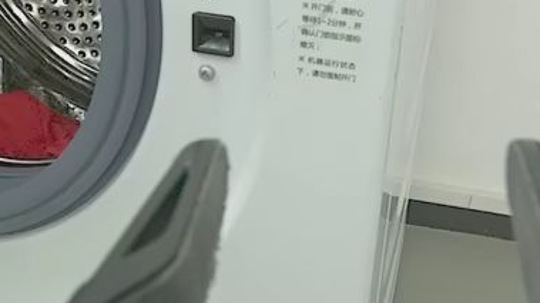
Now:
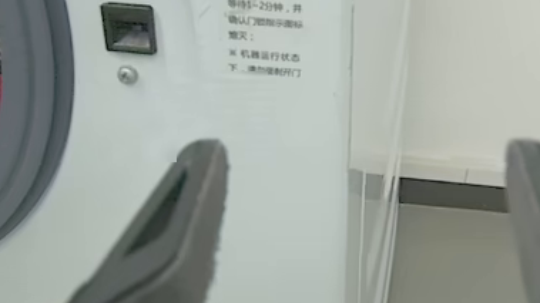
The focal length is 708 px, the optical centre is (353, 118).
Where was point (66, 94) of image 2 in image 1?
[151, 86]
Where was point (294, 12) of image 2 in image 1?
[354, 28]
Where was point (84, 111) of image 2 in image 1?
[165, 101]
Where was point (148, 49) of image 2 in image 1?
[227, 52]
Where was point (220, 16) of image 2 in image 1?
[294, 28]
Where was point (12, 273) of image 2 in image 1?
[80, 241]
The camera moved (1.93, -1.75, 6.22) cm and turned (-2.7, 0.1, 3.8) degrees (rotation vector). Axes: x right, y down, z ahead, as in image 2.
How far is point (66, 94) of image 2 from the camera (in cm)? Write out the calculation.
Match in image 1: (151, 86)
Lens distortion: small
Corrected for the turn = (151, 86) rotated by (2.7, -0.1, -3.8) degrees = (146, 66)
Parallax in x = 146 - 66 = 80 px
Pixels from centre = 146 - 353 = -207 px
Depth = (focal length × move right - pixels from centre × move ahead) / parallax = (708 × 1.93 - (-207) × 6.22) / 80 = (1366.44 - (-1287.54)) / 80 = 2653.98 / 80 = 33.2 cm
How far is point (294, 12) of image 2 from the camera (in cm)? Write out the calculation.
Match in image 1: (354, 28)
Lens distortion: small
Corrected for the turn = (354, 28) rotated by (2.7, -0.1, -3.8) degrees = (346, -6)
Parallax in x = 346 - 294 = 52 px
Pixels from centre = 346 - 353 = -7 px
Depth = (focal length × move right - pixels from centre × move ahead) / parallax = (708 × 1.93 - (-7) × 6.22) / 52 = (1366.44 - (-43.54)) / 52 = 1409.98 / 52 = 27.1 cm
